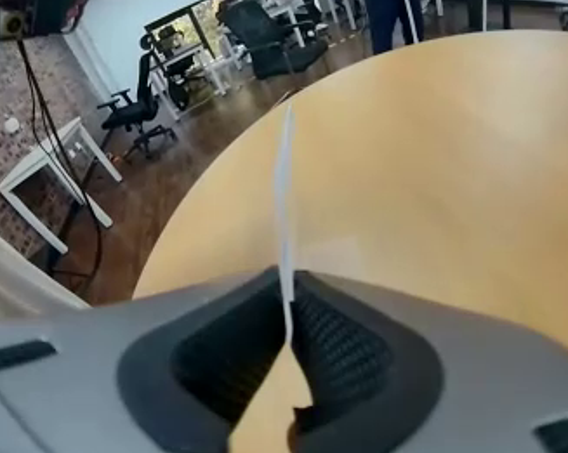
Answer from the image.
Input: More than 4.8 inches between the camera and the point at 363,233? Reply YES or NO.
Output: YES.
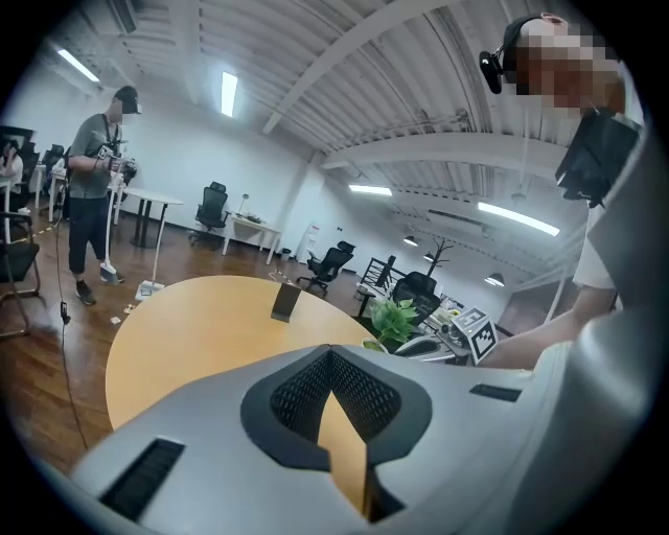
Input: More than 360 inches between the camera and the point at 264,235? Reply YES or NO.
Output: NO.
